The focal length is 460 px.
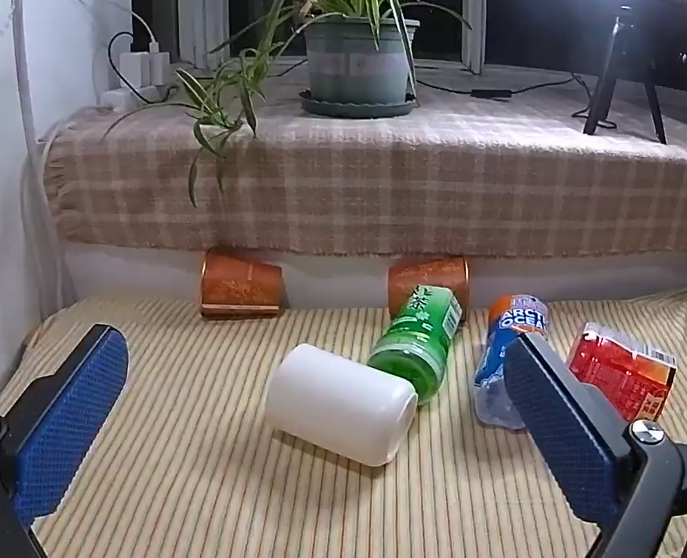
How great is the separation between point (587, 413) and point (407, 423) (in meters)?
0.27

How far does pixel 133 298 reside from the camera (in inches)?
19.73

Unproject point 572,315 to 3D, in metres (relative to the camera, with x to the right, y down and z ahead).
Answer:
(0.268, 0.051, 0.489)

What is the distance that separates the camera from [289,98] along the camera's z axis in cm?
58.4

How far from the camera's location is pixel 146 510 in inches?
10.87

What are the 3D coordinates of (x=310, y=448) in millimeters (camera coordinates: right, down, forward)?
(-24, 134, 343)

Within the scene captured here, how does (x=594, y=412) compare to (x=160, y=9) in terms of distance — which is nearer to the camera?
(x=594, y=412)

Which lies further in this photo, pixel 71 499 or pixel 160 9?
pixel 160 9

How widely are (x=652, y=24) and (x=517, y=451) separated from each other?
1.34 metres

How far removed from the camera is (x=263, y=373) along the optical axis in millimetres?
415

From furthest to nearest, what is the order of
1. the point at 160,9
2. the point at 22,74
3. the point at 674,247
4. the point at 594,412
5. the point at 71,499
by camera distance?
the point at 160,9 > the point at 674,247 > the point at 22,74 > the point at 71,499 > the point at 594,412

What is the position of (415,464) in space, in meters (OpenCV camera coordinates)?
(0.057, 0.144, 0.330)

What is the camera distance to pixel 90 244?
19.14 inches

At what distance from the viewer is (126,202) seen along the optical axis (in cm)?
45.6

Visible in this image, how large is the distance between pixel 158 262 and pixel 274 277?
0.466 ft

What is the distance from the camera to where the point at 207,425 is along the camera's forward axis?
354mm

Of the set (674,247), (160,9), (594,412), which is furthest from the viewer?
(160,9)

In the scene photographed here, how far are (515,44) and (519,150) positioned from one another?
82.8cm

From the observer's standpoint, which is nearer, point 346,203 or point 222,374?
point 222,374

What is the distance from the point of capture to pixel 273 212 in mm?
463

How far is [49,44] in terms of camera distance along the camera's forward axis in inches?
16.21

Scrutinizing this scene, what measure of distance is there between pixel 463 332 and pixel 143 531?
1.166 feet

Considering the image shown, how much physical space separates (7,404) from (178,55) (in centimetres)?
93.3
